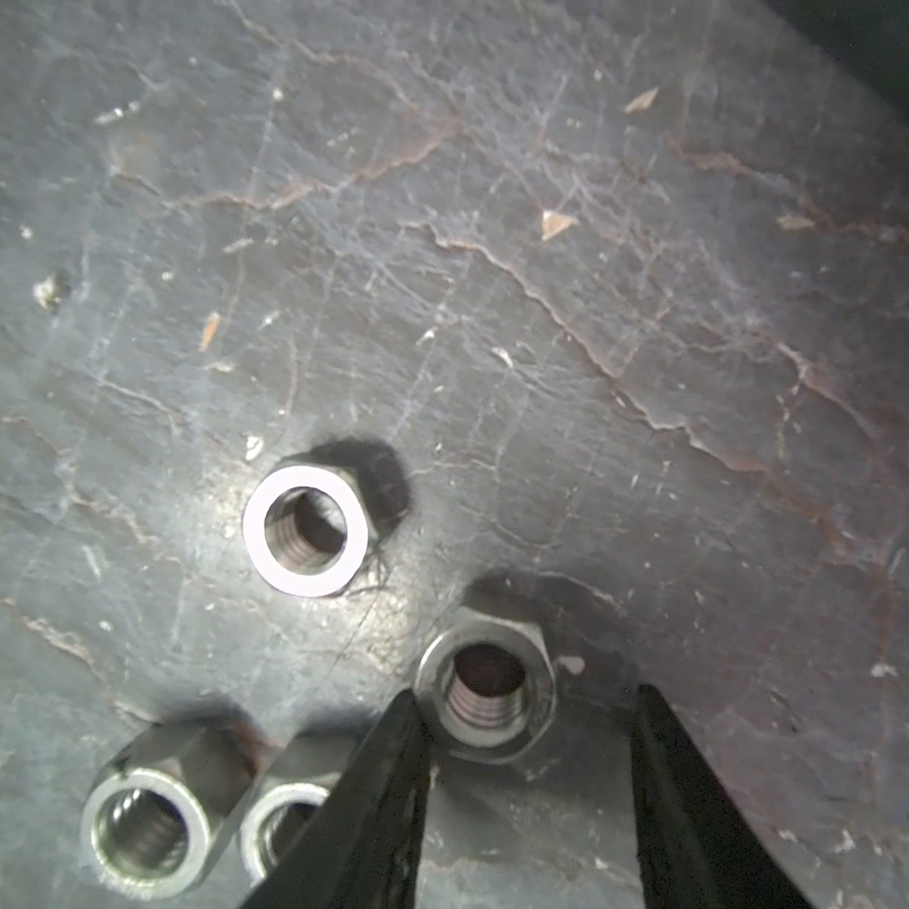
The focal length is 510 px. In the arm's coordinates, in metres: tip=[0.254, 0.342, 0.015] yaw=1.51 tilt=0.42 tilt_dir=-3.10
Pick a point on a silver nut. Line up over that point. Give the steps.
Silver nut: at (483, 676)
Spot straight below the gripper: (523, 726)
Error right in the image ≈ -0.008 m
Error up in the image ≈ 0.007 m
Image right, in the arm's axes = (cos(yaw), sin(yaw)) = (cos(1.51), sin(1.51)) = (0.061, 0.998)
Image up, in the arm's axes = (-sin(yaw), cos(yaw)) = (-0.998, 0.061)
Move = error right × image right + error up × image up = -0.008 × (0.061, 0.998) + 0.007 × (-0.998, 0.061) = (-0.007, -0.008) m
Goal = tip + move = (0.254, 0.342) + (-0.007, -0.008) = (0.247, 0.334) m
Distance to move = √((-0.007)² + (-0.008)²) = 0.011 m
Lined up before moving (within 0.02 m)? 0.011 < 0.02, so yes
